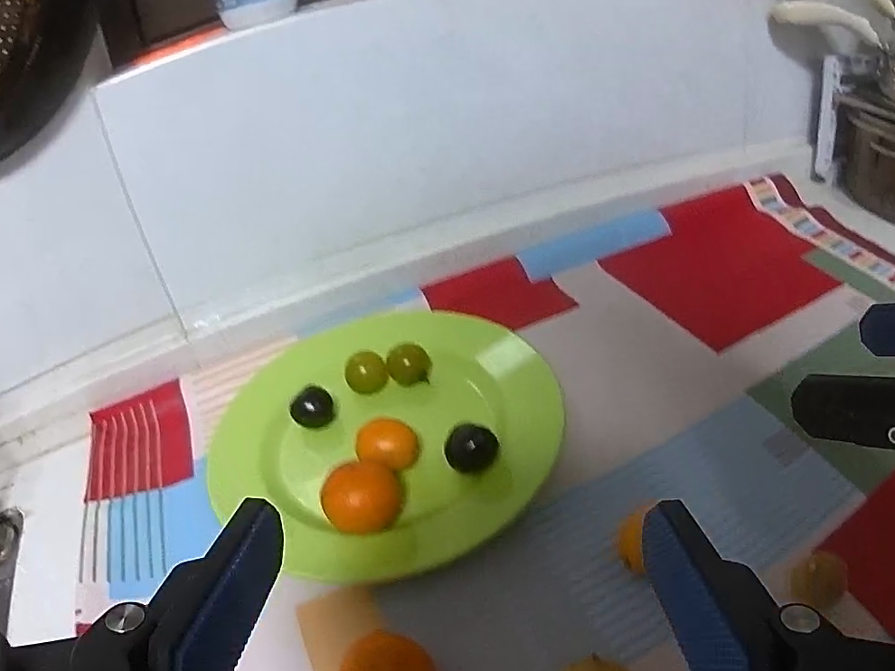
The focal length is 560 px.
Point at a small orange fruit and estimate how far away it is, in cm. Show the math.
Position in the image: (360, 495)
Opposite edges: (320, 496), (403, 496)
Span in the image = 403 - 320 = 83 px
True span ≈ 4.2 cm
Depth = focal length * true span / span in the image = 560 * 4.2 / 83 = 28.3 cm
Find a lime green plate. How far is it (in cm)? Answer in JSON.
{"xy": [491, 380], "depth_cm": 35.1}
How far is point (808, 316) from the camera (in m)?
0.371
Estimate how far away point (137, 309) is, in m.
0.371
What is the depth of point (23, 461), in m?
0.365
